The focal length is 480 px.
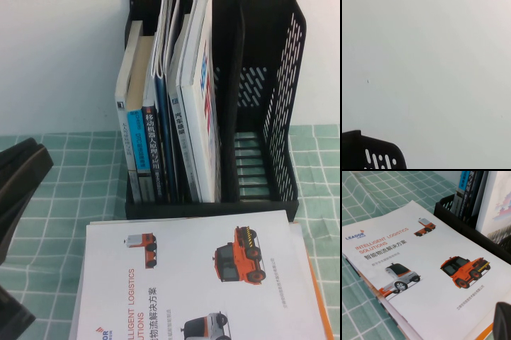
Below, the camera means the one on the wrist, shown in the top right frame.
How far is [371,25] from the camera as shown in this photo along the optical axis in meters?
0.582

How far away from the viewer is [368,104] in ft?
1.916

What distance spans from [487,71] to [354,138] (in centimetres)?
25.9

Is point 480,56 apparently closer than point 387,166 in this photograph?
No

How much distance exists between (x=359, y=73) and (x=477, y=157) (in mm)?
250

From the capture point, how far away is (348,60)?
0.561m

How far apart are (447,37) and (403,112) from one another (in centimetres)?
12.4

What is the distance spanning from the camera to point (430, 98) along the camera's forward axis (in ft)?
2.151

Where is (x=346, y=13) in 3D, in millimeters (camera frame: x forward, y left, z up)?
(556, 92, 82)

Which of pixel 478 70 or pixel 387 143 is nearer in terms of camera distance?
pixel 387 143

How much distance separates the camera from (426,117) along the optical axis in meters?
0.652

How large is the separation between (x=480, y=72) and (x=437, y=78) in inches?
3.42

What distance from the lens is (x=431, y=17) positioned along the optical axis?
25.55 inches

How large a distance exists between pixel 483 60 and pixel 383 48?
0.186m

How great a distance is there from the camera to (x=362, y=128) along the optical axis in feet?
1.899

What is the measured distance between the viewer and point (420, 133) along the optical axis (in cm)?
64.7

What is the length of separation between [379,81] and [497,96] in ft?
0.752

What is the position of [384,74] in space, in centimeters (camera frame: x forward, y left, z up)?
(59.9, 5.1, 1.3)

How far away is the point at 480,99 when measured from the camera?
724 mm

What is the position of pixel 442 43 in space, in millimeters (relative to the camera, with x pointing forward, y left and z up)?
(665, -22, 55)

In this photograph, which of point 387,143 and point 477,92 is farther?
point 477,92
